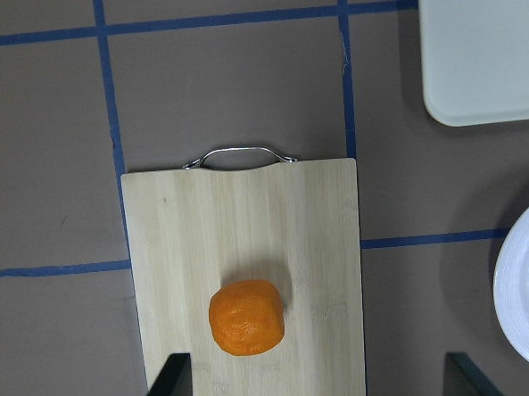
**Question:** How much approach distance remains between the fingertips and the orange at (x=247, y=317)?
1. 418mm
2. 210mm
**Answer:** 2

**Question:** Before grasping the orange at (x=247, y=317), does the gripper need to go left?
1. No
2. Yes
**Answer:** 2

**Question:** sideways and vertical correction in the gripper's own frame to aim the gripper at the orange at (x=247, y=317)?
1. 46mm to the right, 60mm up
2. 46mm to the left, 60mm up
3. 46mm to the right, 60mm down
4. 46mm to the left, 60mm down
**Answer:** 4

